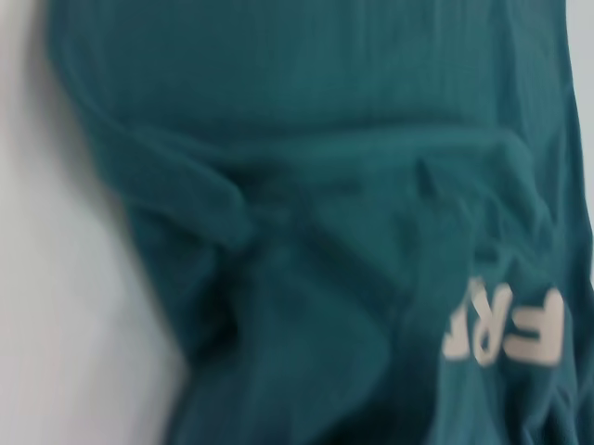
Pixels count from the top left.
- I'd like to know which is nearer the camera: the surface at (181, 286) or the surface at (561, 363).
- The surface at (181, 286)
- How far away from the viewer does the surface at (25, 97) sit? Measure in cm.
- 17.4 centimeters
- In this picture, how far from the camera is the surface at (454, 236)? Measure in cm.
- 32.5 centimeters
- How far away from the viewer does the surface at (590, 69) sit? Measure in cm.
- 67.3 centimeters
- Is the surface at (116, 88) further back in the scene than the surface at (473, 138)? (yes/no)
- No
- Please compute the straight-line distance between the surface at (454, 236) and the surface at (561, 363). Measure in cm.
- 11.8 centimeters
